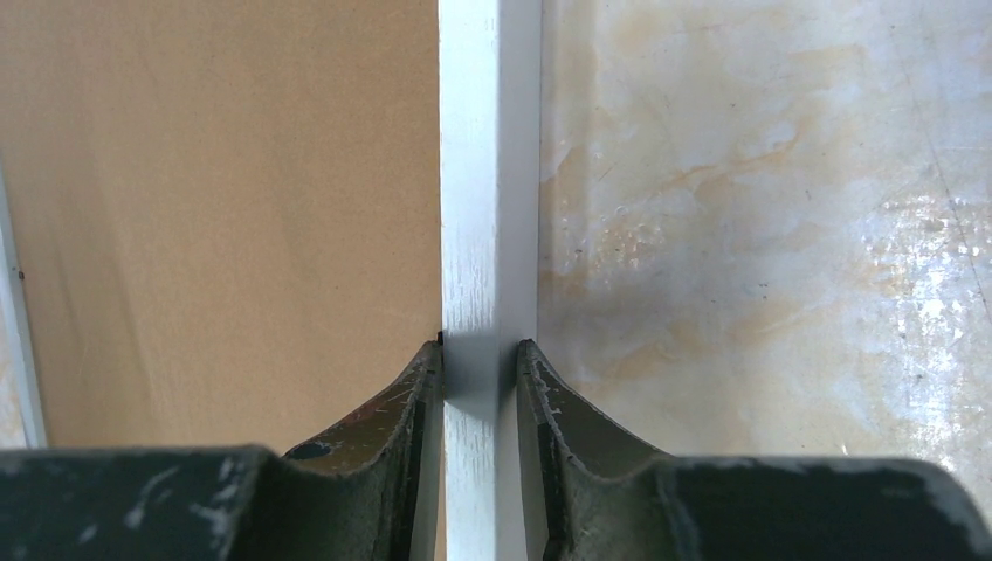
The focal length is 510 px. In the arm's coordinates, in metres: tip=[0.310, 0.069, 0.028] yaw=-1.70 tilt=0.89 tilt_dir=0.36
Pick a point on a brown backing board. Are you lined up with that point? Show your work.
Brown backing board: at (218, 125)
Where the gripper would land if it went straight down: (483, 353)
Error right in the image: about -0.128 m
Error up in the image: about 0.078 m
Image right, in the arm's axes = (cos(yaw), sin(yaw)) = (cos(-1.70), sin(-1.70)) = (-0.129, -0.992)
Image up, in the arm's axes = (-sin(yaw), cos(yaw)) = (0.992, -0.129)
Move = error right * image right + error up * image up = -0.128 * (-0.129, -0.992) + 0.078 * (0.992, -0.129) = (0.094, 0.117) m
Target = tip + move = (0.310, 0.069) + (0.094, 0.117) = (0.404, 0.186) m
Length of the move = sqrt(0.094^2 + 0.117^2) = 0.150 m
Lined up (within 0.02 m)? 0.150 >= 0.02, so no
